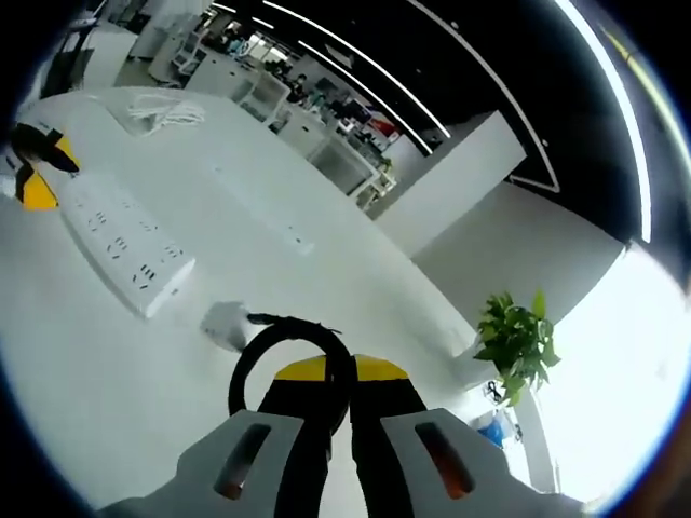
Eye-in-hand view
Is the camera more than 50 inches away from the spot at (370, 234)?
No
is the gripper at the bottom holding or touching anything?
yeah, it looks like it's got a looped black cable at its yellow-tipped fingers.
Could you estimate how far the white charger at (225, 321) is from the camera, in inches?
6.6 inches
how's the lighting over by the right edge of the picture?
it's really bright there, with a big patch washed out to white.
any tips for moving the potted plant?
lift it by the pot and keep it upright so the leaves don't get crushed and nothing spills.
